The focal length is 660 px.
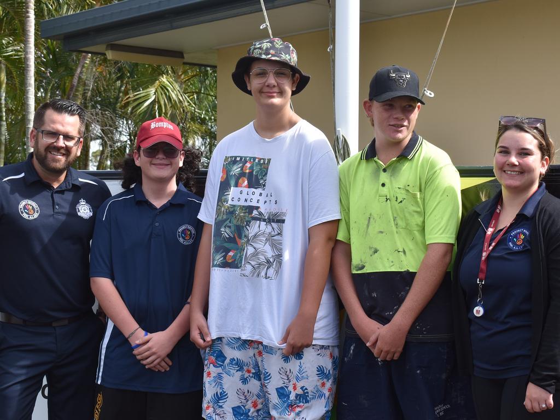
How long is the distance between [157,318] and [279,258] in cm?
78

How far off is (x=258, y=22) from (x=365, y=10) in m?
1.32

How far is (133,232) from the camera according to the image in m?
3.41

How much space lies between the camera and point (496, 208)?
2.81 metres

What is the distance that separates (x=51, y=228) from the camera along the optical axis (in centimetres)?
349

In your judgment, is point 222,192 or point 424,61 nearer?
point 222,192

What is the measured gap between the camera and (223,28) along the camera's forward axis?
27.3 feet

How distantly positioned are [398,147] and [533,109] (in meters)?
4.28

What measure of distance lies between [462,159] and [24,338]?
16.9 ft

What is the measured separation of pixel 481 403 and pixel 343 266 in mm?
822

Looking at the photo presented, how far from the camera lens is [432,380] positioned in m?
2.79

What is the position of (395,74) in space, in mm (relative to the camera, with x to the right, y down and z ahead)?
(508, -597, 2926)

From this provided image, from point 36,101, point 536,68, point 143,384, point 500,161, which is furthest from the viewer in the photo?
point 36,101

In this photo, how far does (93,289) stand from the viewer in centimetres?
343

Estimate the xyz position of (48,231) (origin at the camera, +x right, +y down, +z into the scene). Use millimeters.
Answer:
(-1217, 114, 3484)

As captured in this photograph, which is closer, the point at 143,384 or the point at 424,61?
the point at 143,384

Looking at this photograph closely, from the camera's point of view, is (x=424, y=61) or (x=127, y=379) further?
(x=424, y=61)

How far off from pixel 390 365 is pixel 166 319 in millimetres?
1169

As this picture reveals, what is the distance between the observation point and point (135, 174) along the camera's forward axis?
146 inches

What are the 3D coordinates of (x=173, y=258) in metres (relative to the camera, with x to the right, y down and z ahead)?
(-0.55, 0.25, 3.39)

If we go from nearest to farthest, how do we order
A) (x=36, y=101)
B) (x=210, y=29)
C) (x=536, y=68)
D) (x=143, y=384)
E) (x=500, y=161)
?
1. (x=500, y=161)
2. (x=143, y=384)
3. (x=536, y=68)
4. (x=210, y=29)
5. (x=36, y=101)

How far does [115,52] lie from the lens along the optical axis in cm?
905

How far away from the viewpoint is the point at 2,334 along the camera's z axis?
137 inches
